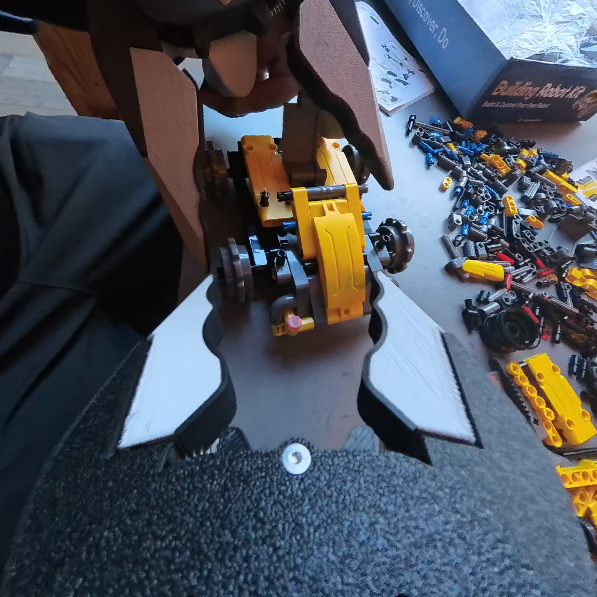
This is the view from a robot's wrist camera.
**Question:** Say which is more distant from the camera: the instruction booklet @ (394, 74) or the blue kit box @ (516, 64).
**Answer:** the instruction booklet

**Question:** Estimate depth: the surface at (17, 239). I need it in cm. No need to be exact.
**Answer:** 24 cm

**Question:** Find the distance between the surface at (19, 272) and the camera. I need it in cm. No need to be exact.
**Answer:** 23 cm

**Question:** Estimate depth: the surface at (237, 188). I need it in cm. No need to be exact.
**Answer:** 18 cm

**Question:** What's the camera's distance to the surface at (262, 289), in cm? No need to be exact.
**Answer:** 18 cm

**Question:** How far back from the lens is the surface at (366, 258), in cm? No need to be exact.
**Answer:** 15 cm

